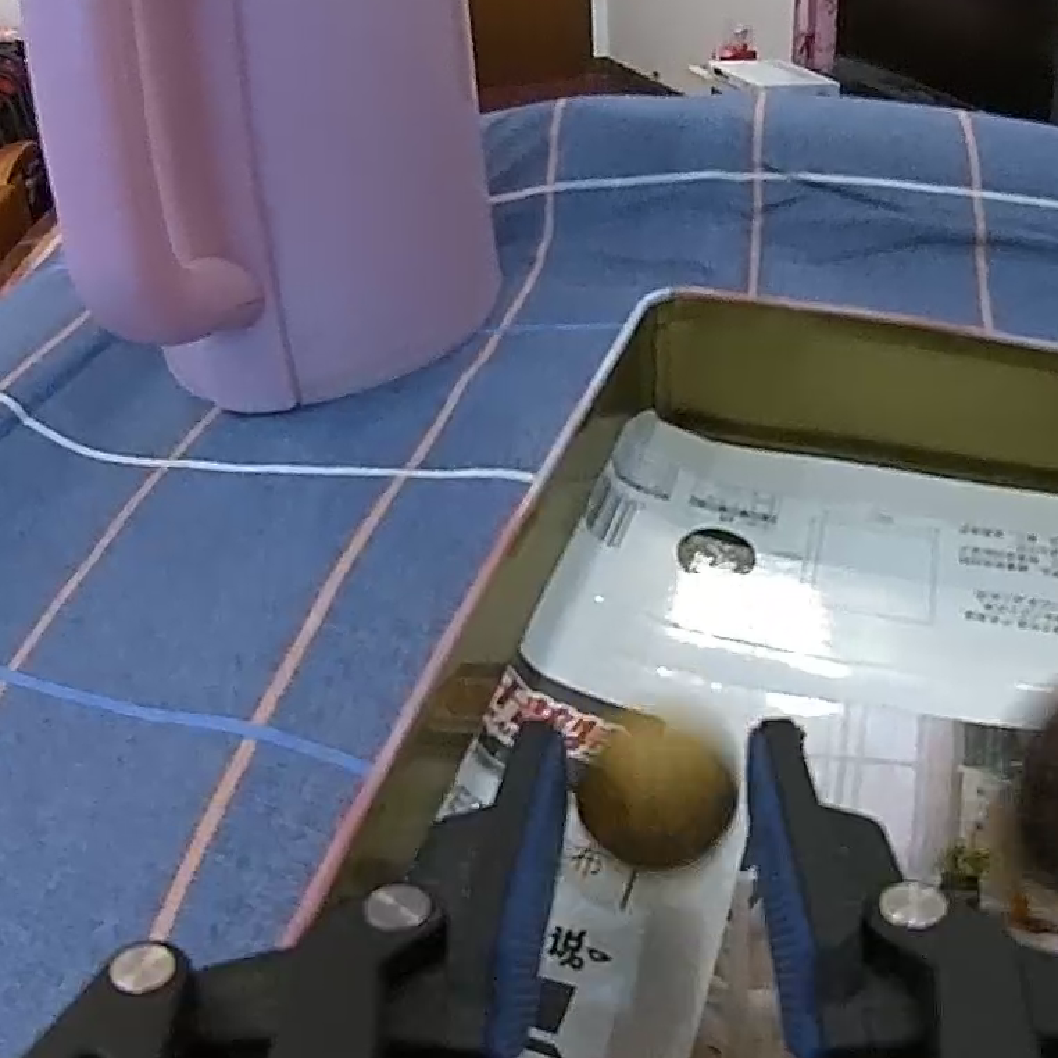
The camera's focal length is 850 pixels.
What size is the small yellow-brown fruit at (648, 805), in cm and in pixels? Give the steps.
Physical size ≈ 2.1 cm
Endpoints: (609, 851), (707, 739)
Size in pixels = sqrt((707 - 609)^2 + (851 - 739)^2) = 149 px
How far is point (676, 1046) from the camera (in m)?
0.119
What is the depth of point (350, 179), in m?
0.230
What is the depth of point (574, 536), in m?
0.188
